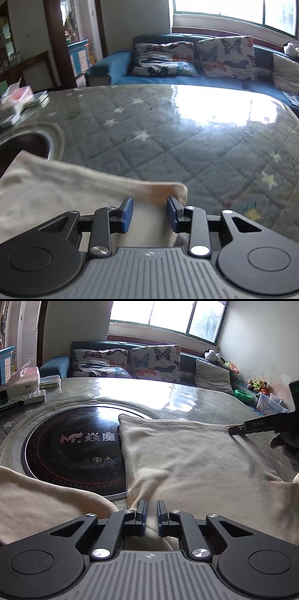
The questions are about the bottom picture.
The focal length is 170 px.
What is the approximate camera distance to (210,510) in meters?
0.182

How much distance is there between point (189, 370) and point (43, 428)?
2.199 meters

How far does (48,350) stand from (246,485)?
2.211m

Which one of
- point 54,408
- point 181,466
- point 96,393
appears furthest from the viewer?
point 96,393

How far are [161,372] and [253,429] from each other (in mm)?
1800

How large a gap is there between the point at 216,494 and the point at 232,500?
0.082 feet

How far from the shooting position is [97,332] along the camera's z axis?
5.228 feet

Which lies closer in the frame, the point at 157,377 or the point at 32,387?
the point at 32,387

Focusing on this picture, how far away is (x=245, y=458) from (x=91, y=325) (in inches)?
82.24

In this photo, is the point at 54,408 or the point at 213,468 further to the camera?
the point at 54,408

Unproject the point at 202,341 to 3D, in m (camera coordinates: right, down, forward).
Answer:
(0.931, -1.985, 2.539)

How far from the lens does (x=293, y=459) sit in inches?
9.09

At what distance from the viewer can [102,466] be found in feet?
0.715

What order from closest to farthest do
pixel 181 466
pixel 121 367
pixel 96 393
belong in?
1. pixel 181 466
2. pixel 96 393
3. pixel 121 367

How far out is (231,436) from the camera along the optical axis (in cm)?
33.9

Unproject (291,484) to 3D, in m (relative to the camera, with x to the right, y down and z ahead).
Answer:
(0.265, 0.057, 0.232)

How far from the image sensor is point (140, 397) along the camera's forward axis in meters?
0.420

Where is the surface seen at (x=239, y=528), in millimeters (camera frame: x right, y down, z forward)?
(48, 41, 75)

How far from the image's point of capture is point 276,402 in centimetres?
160.9

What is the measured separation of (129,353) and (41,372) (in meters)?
1.054

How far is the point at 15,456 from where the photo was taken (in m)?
0.192

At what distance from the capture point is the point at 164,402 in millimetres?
424

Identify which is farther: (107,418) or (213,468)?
(107,418)
